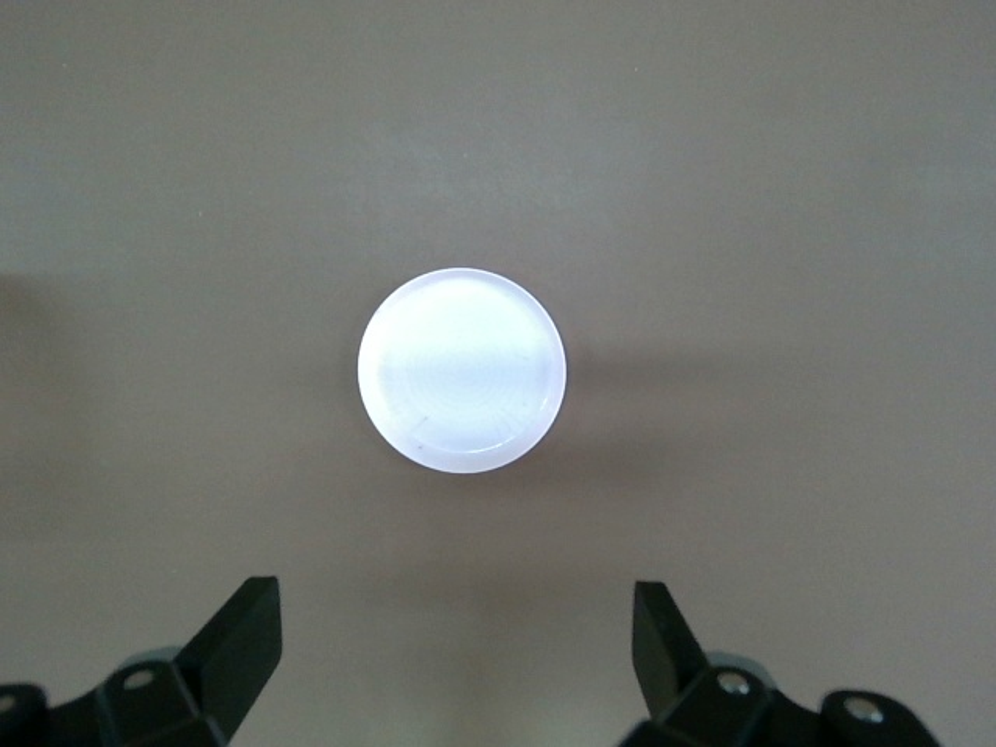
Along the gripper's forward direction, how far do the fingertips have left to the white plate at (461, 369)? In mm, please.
About 393mm
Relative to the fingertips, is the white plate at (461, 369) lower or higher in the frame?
Higher
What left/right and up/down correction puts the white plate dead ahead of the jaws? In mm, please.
Left 22mm, then up 20mm
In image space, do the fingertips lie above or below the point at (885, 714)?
Above
